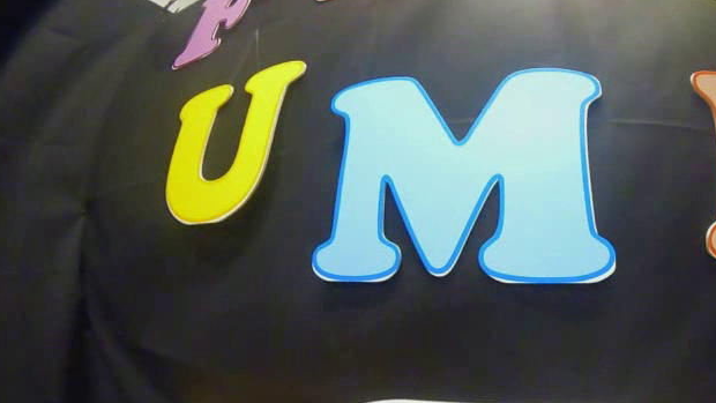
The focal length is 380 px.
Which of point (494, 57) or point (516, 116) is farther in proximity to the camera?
point (494, 57)

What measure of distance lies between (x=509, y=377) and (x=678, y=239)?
0.899ft

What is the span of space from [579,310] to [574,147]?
20.8 centimetres

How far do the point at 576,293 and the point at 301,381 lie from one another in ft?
1.301

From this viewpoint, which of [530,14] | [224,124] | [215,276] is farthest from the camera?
[224,124]

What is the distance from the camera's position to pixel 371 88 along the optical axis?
0.482 meters

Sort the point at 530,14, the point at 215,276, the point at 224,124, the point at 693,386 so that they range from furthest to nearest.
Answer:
the point at 224,124 → the point at 215,276 → the point at 530,14 → the point at 693,386

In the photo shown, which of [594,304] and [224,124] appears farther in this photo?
[224,124]

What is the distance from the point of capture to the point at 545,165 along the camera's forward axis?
1.168ft

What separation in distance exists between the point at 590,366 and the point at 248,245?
0.495 metres

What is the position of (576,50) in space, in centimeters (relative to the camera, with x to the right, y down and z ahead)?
(25.6, -24.6, 39.1)

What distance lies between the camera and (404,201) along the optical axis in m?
0.414

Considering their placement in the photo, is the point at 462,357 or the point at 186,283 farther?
the point at 186,283

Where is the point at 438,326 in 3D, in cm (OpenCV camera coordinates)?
(8.7, 16.0, 38.8)

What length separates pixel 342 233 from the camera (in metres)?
0.446

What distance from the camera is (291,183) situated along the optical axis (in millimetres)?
515

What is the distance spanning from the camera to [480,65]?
0.438 metres

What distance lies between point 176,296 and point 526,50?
0.705 m

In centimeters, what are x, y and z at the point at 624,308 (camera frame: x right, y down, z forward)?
(28.5, 12.6, 30.6)

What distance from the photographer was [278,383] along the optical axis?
49.0cm

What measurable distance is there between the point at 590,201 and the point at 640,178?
0.251 ft

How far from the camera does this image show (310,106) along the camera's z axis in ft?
1.759

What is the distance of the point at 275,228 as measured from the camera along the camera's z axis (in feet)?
1.685
